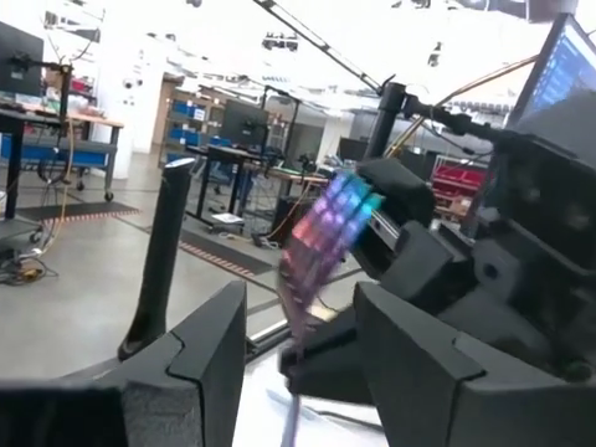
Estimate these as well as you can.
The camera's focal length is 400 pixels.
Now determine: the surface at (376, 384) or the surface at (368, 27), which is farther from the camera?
surface at (368, 27)
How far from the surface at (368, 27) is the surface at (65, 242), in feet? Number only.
13.3
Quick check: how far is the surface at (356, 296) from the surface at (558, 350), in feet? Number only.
0.3
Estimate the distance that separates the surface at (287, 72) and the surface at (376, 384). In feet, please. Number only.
19.1
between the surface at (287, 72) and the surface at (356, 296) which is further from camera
surface at (287, 72)
